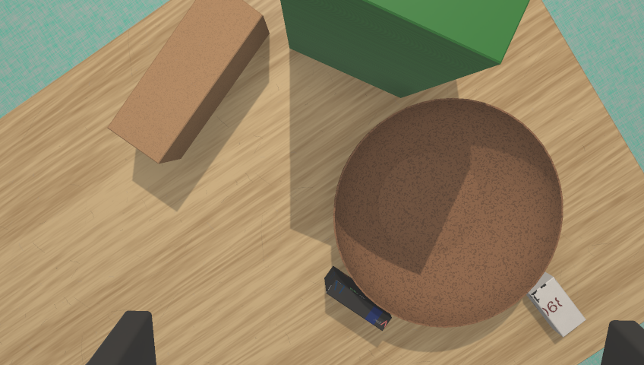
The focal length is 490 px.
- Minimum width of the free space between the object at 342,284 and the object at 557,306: 139 millimeters
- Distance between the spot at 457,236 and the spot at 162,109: 299 millimeters
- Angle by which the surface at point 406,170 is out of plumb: 90 degrees
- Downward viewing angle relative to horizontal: 84 degrees
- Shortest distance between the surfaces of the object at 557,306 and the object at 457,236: 41 millimeters
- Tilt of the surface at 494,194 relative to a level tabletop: 35 degrees
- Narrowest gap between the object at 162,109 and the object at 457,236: 122 millimeters
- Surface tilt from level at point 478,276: 47 degrees
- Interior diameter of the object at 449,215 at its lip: 194 millimeters
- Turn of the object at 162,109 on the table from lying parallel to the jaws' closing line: 55 degrees
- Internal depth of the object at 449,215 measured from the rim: 64 millimeters
